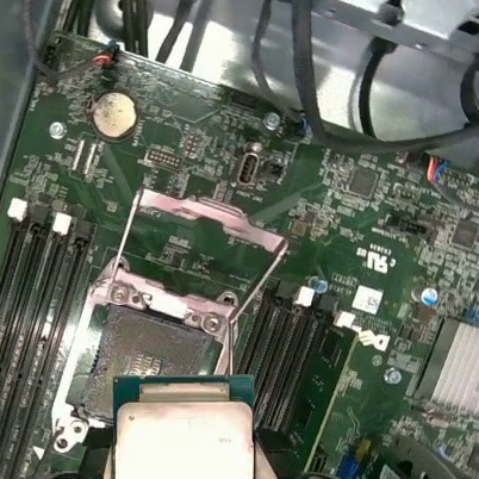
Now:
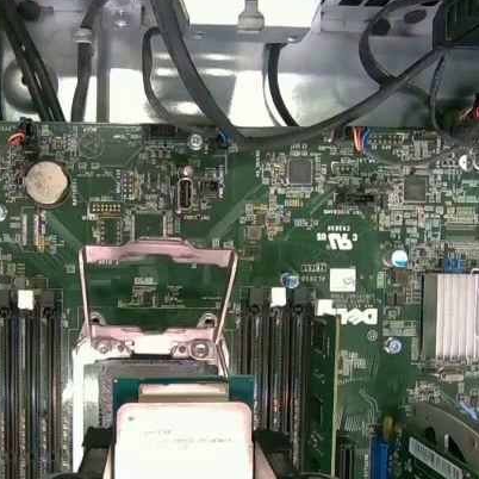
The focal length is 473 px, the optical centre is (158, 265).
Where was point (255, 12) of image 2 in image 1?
[397, 5]
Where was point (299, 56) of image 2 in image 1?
[397, 68]
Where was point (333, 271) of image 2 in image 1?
[361, 288]
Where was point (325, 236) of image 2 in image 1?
[365, 253]
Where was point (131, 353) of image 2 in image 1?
[145, 307]
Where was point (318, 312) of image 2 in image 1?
[338, 323]
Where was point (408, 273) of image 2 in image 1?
[430, 312]
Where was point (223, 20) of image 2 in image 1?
[363, 4]
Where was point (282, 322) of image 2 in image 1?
[299, 322]
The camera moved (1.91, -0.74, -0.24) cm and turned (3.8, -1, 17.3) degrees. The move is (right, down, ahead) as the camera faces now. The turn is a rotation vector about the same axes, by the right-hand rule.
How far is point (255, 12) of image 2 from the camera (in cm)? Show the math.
Match in image 1: (397, 5)
Lens distortion: small
With the camera's turn undone = (397, 5) rotated by (-3.8, 1, -17.3) degrees = (317, -15)
Parallax in x = 317 - 255 = 62 px
Pixels from centre = 317 - 158 = 159 px
Depth = (focal length * move right - pixels from centre * move ahead) / parallax = (473 * 1.91 - 159 * (-0.24)) / 62 = (903.43 - (-38.16)) / 62 = 941.59 / 62 = 15.2 cm
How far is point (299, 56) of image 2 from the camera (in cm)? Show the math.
Match in image 1: (397, 68)
Lens distortion: small
With the camera's turn undone = (397, 68) rotated by (-3.8, 1, -17.3) degrees = (337, 41)
Parallax in x = 337 - 299 = 38 px
Pixels from centre = 337 - 158 = 179 px
Depth = (focal length * move right - pixels from centre * move ahead) / parallax = (473 * 1.91 - 179 * (-0.24)) / 38 = (903.43 - (-42.96)) / 38 = 946.39 / 38 = 24.9 cm
